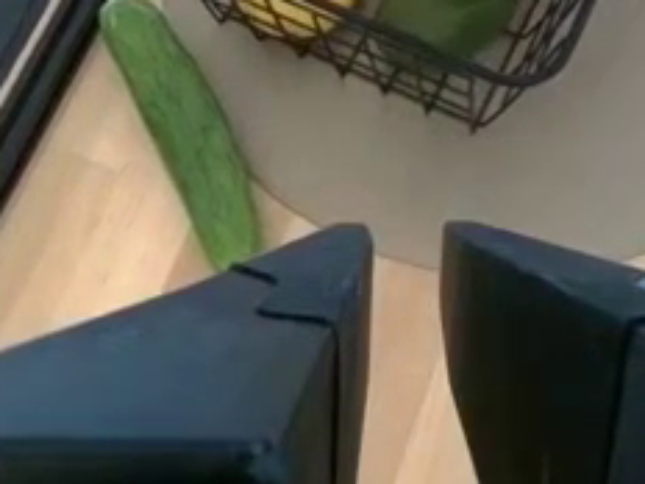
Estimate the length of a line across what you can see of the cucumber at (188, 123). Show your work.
Actual size ≈ 3.9 cm
Opposite edges: (154, 141), (221, 108)
Size in pixels = √((221 − 154)² + (141 − 108)²) = 75 px
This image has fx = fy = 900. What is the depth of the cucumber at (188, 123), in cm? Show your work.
Depth = focal length × actual size / size in pixels = 900 × 3.9 / 75 = 46.8 cm
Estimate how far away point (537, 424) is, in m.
0.079
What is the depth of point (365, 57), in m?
0.503
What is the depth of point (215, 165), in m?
0.455
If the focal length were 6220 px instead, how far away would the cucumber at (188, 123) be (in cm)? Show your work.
Depth = focal length × actual size / size in pixels = 6220 × 3.9 / 75 = 323.4 cm
